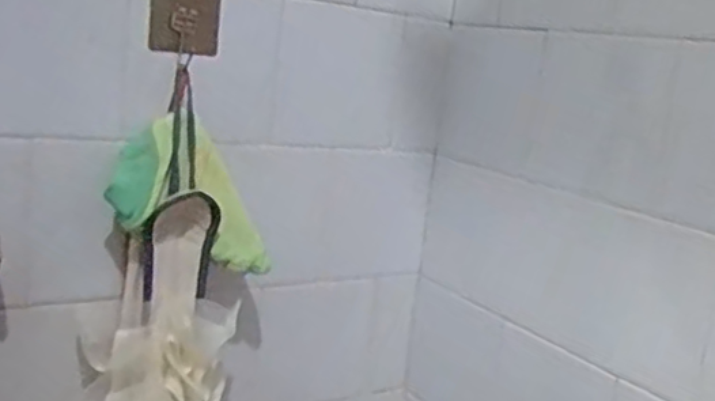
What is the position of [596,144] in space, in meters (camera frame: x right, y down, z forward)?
(0.303, -0.071, 0.981)

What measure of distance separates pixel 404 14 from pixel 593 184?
0.338 metres

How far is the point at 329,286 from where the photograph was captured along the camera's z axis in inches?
33.96

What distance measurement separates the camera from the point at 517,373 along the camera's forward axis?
100.2 cm

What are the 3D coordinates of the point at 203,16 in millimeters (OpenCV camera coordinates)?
(-141, -168, 715)

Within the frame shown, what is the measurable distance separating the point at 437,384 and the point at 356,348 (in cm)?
12.9

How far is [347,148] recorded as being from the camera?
840 millimetres

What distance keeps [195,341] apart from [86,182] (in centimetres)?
18.5

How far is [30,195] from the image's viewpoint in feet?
2.230

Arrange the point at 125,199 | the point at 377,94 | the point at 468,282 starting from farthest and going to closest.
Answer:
the point at 468,282, the point at 377,94, the point at 125,199

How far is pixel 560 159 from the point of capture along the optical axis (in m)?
0.970

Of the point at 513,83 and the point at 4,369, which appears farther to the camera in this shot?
the point at 513,83

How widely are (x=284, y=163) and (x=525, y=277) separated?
0.369 meters

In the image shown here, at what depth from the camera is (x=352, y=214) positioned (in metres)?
0.856

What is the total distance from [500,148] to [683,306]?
325 mm

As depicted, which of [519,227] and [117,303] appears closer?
[117,303]

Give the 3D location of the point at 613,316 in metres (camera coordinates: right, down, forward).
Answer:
(0.336, 0.151, 1.012)

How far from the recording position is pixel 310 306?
33.60 inches

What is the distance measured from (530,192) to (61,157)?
0.544 metres

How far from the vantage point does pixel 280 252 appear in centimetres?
80.7

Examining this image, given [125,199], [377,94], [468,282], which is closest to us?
[125,199]

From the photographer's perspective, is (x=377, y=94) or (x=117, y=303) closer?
(x=117, y=303)

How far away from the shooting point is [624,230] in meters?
0.991
